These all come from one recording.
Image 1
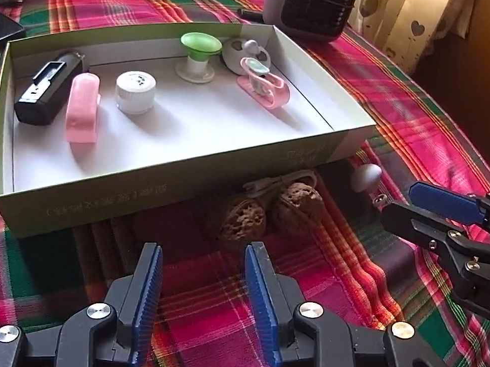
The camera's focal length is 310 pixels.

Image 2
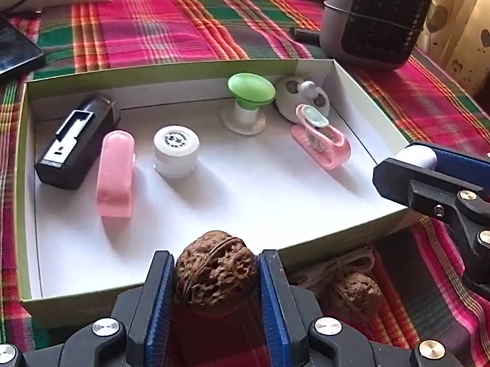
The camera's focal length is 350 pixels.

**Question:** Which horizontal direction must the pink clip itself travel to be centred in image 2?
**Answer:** left

